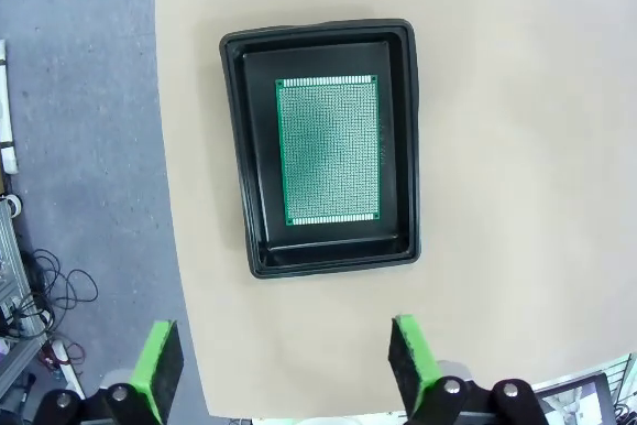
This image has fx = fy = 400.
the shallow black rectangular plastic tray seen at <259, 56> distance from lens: 29.1 cm
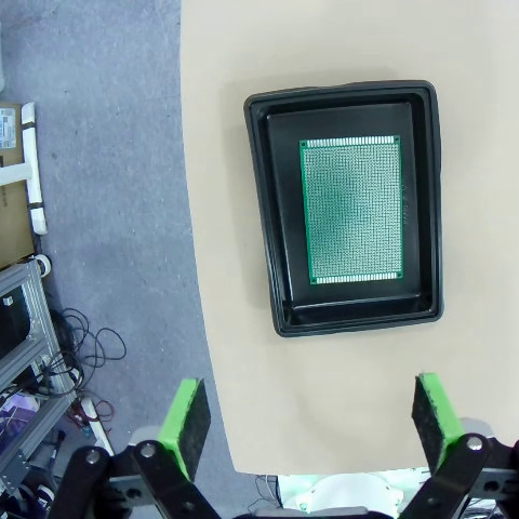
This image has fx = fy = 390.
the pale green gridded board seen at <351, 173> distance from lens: 30.1 cm
